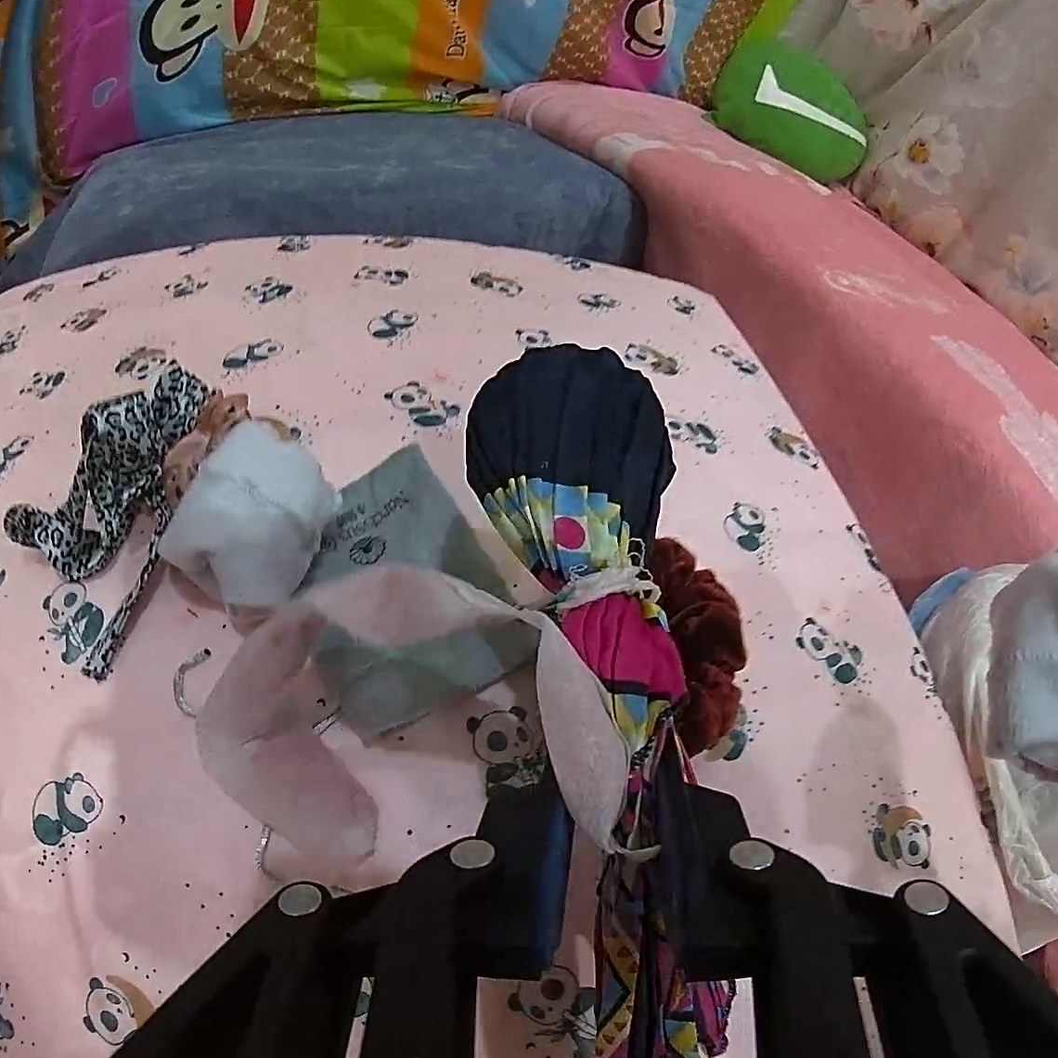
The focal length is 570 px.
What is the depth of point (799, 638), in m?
0.241
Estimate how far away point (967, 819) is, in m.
0.215
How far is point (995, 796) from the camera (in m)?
0.214
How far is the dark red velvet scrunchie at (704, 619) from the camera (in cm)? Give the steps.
Real size: about 7.0 cm
Opposite edges: (688, 550), (720, 739)
Apparent size = sqrt((720 - 688)^2 + (739 - 550)^2) = 192 px
Depth = focal length * real size / apparent size = 570 * 7.0 / 192 = 20.8 cm
